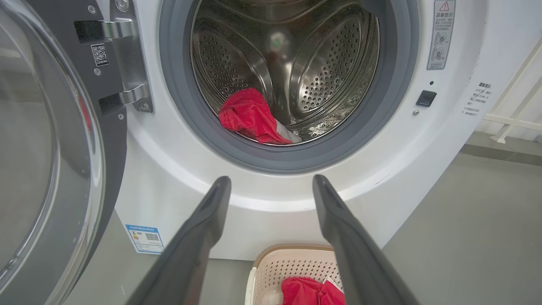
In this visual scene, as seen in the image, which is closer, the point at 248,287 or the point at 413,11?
the point at 413,11

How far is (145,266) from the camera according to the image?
505 mm

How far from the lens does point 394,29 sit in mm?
247

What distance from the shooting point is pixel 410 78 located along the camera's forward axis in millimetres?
280

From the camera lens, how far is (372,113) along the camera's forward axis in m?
0.32

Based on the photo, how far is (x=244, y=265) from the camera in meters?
0.54

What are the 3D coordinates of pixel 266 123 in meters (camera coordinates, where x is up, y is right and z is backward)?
(0.081, -0.010, -0.410)

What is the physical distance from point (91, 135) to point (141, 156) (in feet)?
0.41

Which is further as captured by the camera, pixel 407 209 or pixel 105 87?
pixel 407 209

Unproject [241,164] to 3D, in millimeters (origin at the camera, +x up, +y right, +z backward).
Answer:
(-1, -51, -364)

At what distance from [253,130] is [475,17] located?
1.134 feet

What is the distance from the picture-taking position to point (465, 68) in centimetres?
26.1

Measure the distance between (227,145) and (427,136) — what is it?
0.32m

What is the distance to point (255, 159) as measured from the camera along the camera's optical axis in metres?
0.36

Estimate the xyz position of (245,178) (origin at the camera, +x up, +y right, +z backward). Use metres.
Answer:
(-0.026, -0.047, -0.382)

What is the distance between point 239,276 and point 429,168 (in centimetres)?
47.8

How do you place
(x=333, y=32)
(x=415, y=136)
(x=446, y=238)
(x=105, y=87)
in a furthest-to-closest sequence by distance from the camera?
(x=446, y=238) > (x=333, y=32) > (x=415, y=136) > (x=105, y=87)

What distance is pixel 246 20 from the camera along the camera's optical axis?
532mm

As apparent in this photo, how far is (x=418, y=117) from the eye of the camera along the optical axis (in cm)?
31.3

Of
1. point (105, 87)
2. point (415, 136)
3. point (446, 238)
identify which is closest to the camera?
point (105, 87)

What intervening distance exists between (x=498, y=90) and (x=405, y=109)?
0.12m

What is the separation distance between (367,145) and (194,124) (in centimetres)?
28.4
